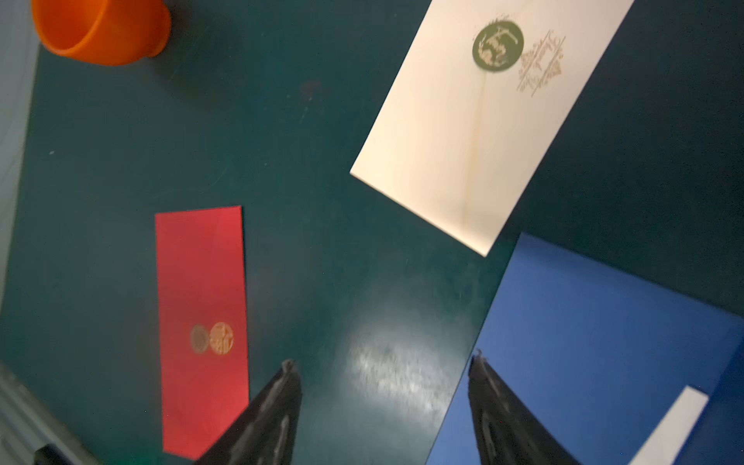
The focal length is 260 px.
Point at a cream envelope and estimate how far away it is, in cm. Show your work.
Location: (475, 133)
Opposite edges: (412, 43), (559, 129)
Span in pixels = sqrt((559 - 412)**2 + (129 - 43)**2) = 170 px
Real span ~ 10.9 cm
Distance from the camera = focal length * real span / span in pixels = 260 * 10.9 / 170 = 16.7 cm
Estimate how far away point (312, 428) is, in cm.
20.9
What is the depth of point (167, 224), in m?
0.26
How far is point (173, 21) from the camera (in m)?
0.26
